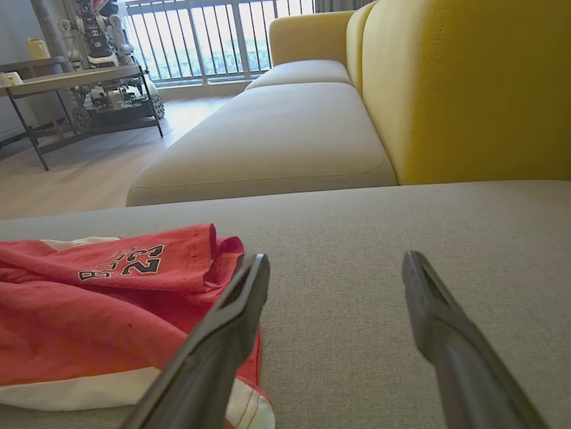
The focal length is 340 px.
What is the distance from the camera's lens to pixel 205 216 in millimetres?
448

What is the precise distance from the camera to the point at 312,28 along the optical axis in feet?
8.607

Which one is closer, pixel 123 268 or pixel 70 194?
pixel 123 268

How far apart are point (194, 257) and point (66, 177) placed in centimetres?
200.0

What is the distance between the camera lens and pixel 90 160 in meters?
2.166

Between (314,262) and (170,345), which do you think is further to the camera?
(314,262)

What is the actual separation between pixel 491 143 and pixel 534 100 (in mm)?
89

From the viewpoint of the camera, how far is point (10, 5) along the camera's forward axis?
9.821 ft

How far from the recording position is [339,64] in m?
2.283

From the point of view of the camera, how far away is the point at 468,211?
1.200 feet

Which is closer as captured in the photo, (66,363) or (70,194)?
(66,363)

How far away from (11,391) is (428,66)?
2.070ft

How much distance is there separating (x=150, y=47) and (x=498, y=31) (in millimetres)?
4210

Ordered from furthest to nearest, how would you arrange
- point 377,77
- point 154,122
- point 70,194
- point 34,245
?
point 154,122
point 70,194
point 377,77
point 34,245

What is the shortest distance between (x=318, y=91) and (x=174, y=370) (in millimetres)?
1368

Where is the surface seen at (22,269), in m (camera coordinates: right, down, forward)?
(-0.223, 0.047, 0.308)

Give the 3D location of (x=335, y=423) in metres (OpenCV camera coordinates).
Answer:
(0.028, 0.121, 0.185)

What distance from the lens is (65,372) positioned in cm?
23.4

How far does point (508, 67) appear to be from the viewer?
1.608 ft

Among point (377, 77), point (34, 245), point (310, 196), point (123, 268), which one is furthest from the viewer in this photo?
point (377, 77)

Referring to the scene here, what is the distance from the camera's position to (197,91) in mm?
3935

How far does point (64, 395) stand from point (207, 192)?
0.488 meters

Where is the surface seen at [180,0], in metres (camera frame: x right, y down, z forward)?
(-1.073, -2.208, 3.709)
